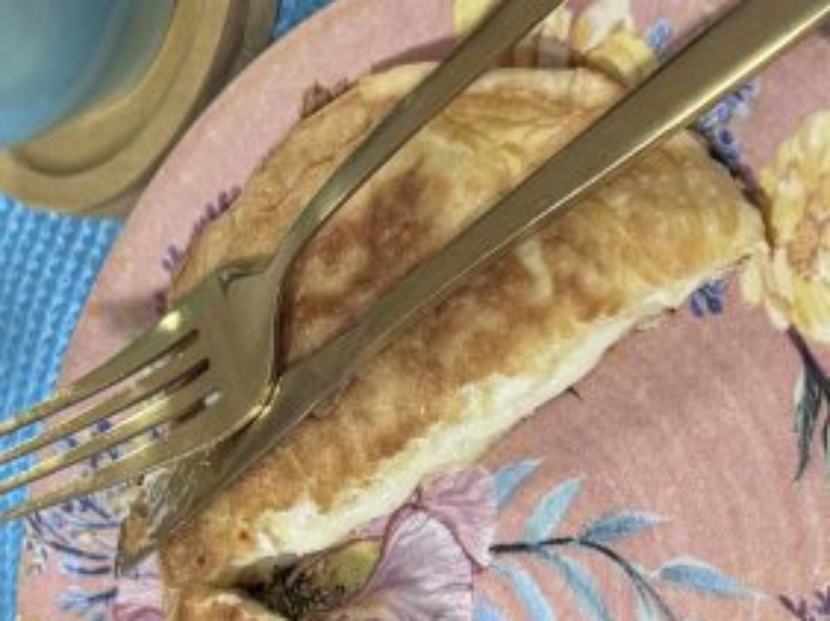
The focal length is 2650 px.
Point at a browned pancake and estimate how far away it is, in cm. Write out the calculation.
Location: (478, 325)
Opposite edges: (166, 554), (690, 136)
Size in pixels = sqrt((690 - 166)^2 + (554 - 136)^2) = 670 px
True size ≈ 11.8 cm
Distance from the camera = focal length * true size / size in pixels = 2650 * 11.8 / 670 = 46.7 cm
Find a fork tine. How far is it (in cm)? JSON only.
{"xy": [125, 466], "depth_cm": 50.4}
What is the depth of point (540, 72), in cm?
46.3
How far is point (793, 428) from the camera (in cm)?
44.7
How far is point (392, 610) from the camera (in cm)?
50.0
